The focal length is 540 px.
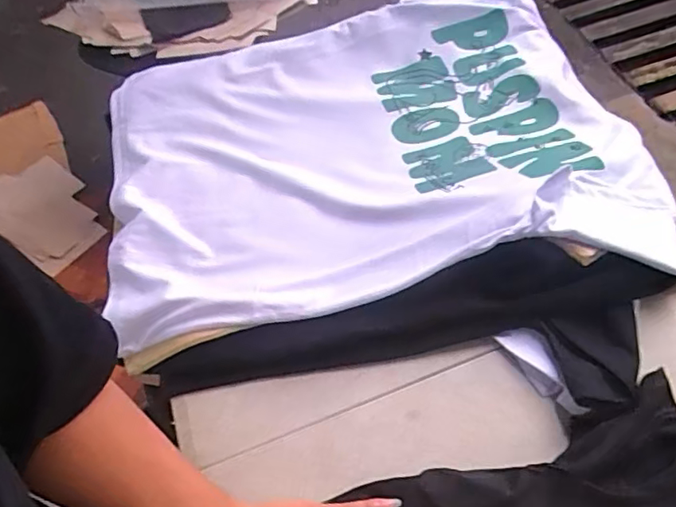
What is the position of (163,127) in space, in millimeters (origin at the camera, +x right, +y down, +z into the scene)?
(-250, -182, 784)

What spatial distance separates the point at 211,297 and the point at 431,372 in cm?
25.2

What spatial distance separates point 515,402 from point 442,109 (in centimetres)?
41.4

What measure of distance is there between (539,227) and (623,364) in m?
0.155

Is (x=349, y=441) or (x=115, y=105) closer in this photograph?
(x=349, y=441)

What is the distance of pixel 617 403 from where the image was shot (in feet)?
1.585

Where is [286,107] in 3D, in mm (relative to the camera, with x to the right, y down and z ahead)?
(-75, -216, 789)

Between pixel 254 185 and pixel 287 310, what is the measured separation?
201mm

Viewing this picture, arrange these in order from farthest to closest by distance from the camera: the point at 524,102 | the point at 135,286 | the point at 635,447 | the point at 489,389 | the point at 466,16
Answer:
the point at 466,16 → the point at 524,102 → the point at 135,286 → the point at 489,389 → the point at 635,447

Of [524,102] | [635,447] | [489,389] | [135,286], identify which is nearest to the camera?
[635,447]

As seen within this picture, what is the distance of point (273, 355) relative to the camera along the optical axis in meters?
0.587

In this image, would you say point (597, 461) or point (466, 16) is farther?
point (466, 16)

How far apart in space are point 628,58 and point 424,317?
1839mm

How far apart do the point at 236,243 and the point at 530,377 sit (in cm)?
36.3

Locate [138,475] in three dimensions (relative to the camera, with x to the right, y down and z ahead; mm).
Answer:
(-146, 163, 411)

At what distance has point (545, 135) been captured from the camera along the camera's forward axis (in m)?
0.664

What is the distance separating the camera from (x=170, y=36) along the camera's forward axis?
1.321 m

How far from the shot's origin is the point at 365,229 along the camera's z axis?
2.092ft

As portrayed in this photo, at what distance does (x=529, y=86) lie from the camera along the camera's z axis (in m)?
0.727

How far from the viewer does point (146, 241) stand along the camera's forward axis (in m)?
0.649

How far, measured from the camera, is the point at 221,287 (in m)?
0.620

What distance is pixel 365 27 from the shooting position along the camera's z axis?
835 mm

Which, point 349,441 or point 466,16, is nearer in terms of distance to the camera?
point 349,441
